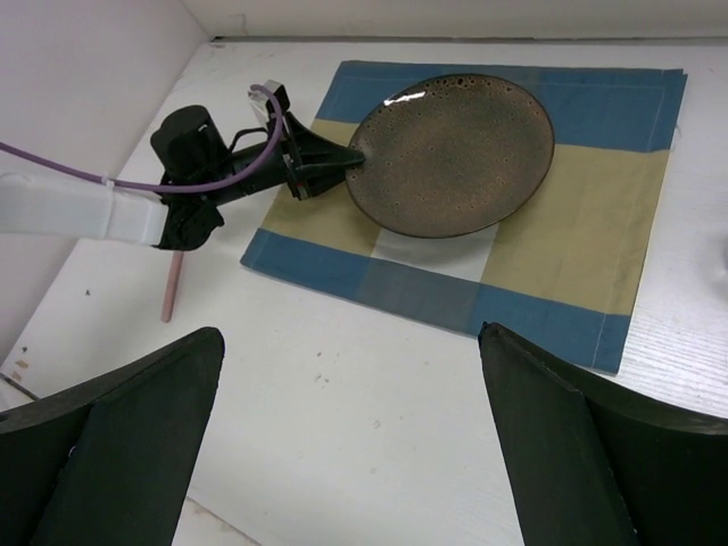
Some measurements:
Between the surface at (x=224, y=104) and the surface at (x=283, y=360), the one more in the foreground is the surface at (x=283, y=360).
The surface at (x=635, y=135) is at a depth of 0.500 meters.
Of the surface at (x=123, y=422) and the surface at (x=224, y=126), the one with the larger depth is the surface at (x=224, y=126).
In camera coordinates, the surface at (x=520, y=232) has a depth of 0.500 meters.
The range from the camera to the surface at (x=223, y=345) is 0.151 meters.
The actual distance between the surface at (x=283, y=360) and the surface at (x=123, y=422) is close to 0.462 meters.
